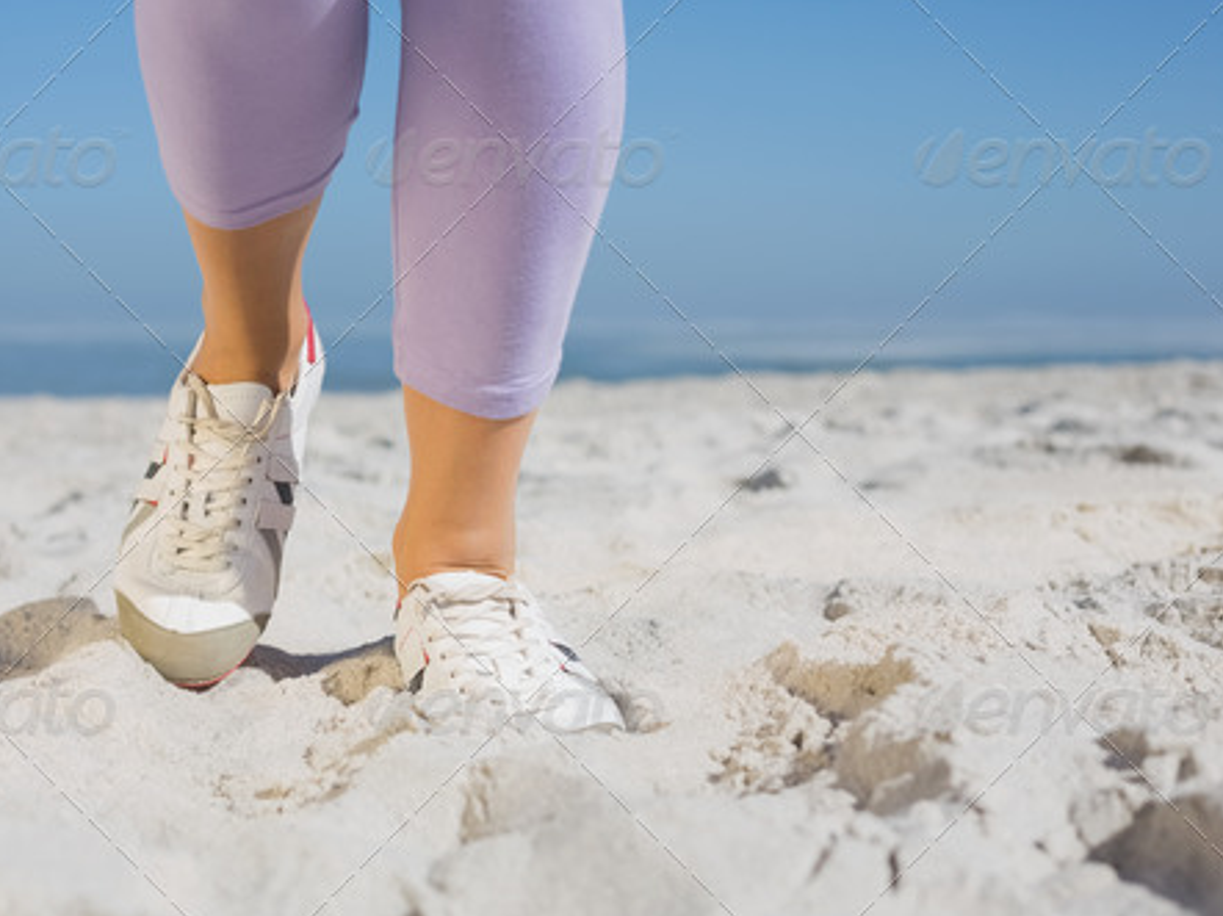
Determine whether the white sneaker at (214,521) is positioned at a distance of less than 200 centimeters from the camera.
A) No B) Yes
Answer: B)
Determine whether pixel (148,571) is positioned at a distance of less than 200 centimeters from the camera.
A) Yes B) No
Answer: A)
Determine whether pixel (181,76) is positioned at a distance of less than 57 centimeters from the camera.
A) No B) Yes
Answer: A)
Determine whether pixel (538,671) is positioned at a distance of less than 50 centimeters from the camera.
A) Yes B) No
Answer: B)
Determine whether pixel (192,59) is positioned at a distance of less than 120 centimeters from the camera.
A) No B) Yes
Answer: B)
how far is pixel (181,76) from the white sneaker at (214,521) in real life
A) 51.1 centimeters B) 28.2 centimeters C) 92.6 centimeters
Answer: B)
